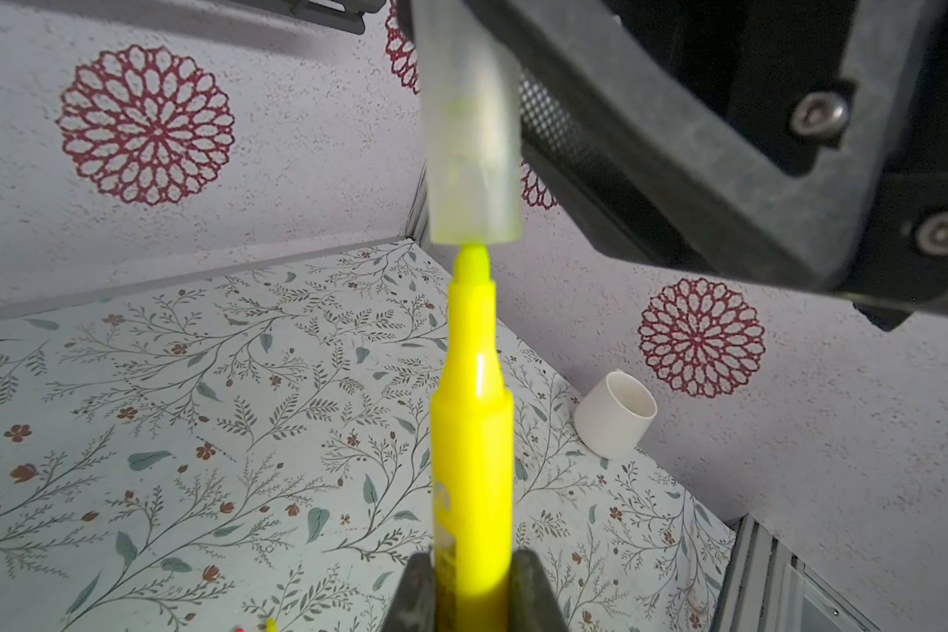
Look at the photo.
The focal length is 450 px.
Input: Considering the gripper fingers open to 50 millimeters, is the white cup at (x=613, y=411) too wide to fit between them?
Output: Yes
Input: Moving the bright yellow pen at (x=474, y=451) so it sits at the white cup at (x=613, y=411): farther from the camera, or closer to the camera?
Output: farther
